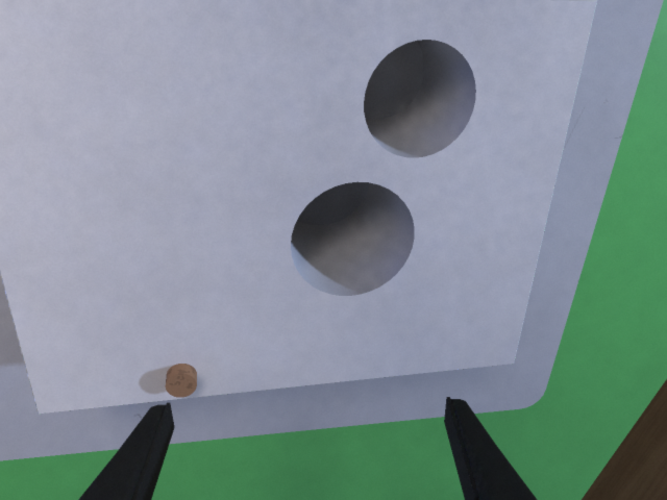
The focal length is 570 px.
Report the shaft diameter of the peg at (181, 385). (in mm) 12
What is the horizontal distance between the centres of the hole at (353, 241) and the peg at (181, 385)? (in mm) 85
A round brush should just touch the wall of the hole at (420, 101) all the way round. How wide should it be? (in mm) 39
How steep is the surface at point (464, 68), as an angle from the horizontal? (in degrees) 90
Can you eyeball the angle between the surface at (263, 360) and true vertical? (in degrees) 90
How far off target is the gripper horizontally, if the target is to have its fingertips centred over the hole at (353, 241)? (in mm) 30
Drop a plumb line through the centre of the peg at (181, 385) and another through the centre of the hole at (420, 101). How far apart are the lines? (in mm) 136
